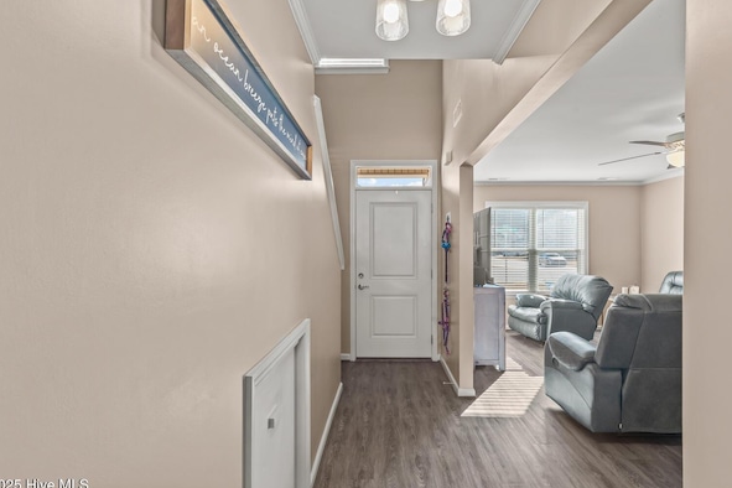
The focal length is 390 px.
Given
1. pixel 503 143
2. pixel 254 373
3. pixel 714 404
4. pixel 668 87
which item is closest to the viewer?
pixel 714 404

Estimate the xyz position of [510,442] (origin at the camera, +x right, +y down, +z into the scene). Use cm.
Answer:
(100, 138, 270)

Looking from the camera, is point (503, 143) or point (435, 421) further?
point (503, 143)

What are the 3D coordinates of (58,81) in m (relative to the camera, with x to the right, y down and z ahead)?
(-0.39, -0.21, 0.50)

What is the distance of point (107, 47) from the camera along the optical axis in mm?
589

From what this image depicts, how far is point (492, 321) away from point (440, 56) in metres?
2.91

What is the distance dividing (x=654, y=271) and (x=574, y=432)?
4.82 metres

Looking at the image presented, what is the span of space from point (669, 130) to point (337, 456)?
4.11 meters

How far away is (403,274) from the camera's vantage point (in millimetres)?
4759

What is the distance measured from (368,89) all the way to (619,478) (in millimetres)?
4361

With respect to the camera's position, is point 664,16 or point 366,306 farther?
point 366,306

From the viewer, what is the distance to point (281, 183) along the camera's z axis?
5.39 feet

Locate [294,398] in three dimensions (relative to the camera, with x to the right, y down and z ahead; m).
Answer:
(-0.36, 0.77, 1.97)

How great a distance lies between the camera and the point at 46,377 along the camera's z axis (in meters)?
0.49

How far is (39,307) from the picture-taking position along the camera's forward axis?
1.55ft

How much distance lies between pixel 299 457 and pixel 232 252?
4.58 ft

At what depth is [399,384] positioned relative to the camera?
3876 mm

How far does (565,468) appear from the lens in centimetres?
237

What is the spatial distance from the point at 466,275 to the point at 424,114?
2.21m

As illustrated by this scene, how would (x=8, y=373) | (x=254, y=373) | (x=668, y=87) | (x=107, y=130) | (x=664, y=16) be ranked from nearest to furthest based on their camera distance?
(x=8, y=373), (x=107, y=130), (x=254, y=373), (x=664, y=16), (x=668, y=87)

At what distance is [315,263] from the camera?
7.88 ft

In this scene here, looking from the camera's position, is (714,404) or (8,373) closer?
(8,373)

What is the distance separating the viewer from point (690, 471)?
85 centimetres
